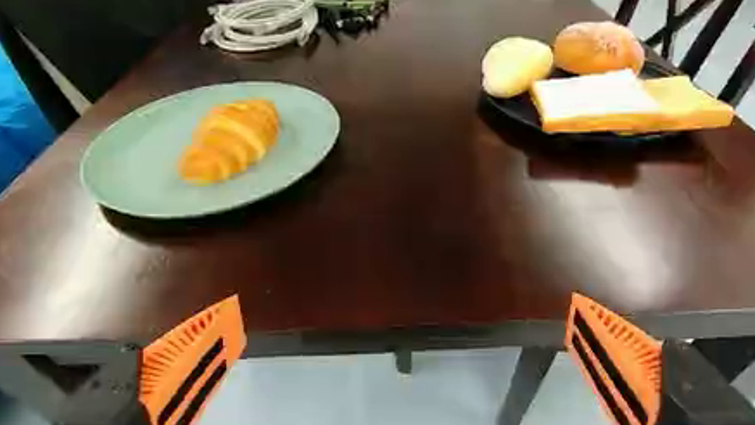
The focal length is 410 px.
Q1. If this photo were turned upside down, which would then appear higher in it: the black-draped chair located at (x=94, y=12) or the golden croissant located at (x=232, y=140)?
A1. the golden croissant

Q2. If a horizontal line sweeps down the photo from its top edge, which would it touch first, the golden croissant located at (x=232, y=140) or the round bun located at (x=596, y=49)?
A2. the round bun

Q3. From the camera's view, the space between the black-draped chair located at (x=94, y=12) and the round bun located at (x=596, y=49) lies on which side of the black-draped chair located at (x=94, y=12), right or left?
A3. right

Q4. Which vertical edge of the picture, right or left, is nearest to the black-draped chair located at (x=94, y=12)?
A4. left

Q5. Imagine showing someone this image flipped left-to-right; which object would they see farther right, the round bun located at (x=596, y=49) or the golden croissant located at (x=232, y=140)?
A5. the golden croissant

